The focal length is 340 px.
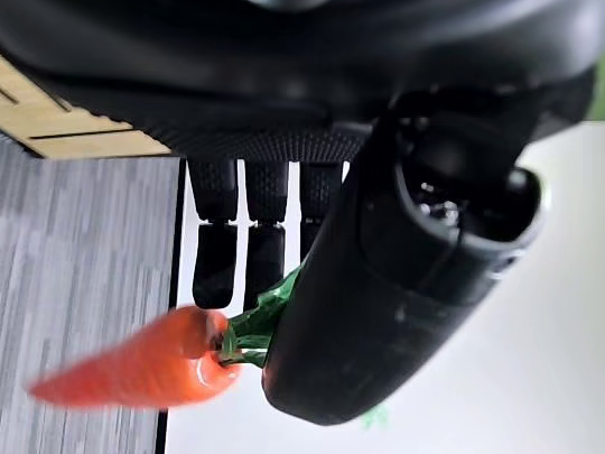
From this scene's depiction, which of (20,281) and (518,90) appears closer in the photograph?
(518,90)

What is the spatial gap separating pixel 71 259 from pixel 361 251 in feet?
4.256

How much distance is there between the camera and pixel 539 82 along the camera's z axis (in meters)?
0.048

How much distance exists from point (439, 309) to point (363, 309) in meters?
0.014

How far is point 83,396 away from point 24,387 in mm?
1030

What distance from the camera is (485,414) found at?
1.306 m

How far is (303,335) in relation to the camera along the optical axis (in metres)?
0.080

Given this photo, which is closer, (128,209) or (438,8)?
(438,8)

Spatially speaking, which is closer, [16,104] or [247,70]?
[247,70]

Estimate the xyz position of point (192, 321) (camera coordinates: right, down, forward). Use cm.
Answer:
(-4.6, 4.0, 14.1)

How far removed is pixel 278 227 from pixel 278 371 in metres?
0.077

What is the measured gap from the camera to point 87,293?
3.855 feet

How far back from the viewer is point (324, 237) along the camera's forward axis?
0.228 feet

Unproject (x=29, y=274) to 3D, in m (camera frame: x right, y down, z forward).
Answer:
(-0.765, 0.133, 0.951)

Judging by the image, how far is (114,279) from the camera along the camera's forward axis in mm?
1323

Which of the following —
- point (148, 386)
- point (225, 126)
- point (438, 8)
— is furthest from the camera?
point (148, 386)

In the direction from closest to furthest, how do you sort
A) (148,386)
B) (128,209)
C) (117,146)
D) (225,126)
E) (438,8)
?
(438,8), (225,126), (148,386), (117,146), (128,209)

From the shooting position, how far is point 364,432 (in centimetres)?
136.1

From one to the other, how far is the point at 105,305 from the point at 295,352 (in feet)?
4.640

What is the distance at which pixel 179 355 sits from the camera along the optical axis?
0.133 meters

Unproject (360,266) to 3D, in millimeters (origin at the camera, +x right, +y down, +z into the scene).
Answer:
(11, 8, 64)

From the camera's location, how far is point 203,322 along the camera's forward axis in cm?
14.1

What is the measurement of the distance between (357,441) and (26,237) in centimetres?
138.6
